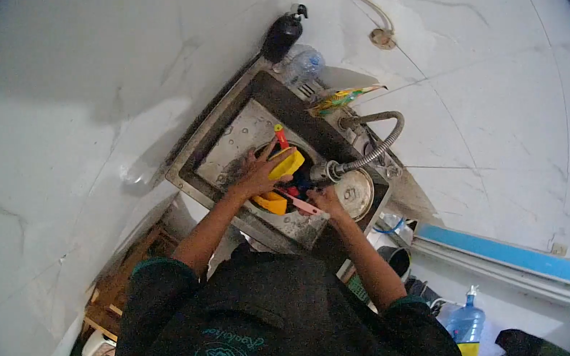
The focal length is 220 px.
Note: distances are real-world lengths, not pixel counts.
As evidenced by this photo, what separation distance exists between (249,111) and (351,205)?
0.45 meters

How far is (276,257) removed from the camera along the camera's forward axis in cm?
53.8

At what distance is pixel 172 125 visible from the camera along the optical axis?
0.35 m

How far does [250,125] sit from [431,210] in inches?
33.72

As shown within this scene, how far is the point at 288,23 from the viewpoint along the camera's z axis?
0.41 m

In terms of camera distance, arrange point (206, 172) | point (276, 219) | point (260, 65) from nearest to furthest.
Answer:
point (260, 65)
point (206, 172)
point (276, 219)

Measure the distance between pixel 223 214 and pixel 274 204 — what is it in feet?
0.39

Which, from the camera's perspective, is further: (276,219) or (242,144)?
(276,219)

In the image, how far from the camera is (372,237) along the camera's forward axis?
5.025ft

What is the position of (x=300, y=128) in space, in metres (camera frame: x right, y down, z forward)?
(0.053, -0.168, 0.745)

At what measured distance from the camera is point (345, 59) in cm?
46.6

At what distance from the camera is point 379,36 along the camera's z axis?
0.34m

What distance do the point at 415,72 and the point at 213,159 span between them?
621mm

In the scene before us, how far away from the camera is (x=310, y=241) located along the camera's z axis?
811 mm

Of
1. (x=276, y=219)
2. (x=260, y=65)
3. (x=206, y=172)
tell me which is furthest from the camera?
(x=276, y=219)

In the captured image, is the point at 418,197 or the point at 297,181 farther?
the point at 418,197

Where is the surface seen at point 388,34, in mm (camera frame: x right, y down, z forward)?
(190, -263, 312)

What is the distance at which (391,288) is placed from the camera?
381 millimetres

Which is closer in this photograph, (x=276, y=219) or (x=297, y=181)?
(x=297, y=181)

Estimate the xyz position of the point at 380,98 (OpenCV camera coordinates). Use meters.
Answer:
(0.249, -0.207, 0.513)

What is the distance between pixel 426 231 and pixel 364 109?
1.40 meters

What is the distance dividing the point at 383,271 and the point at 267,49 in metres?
0.59

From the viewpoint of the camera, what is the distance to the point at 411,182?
2.479ft
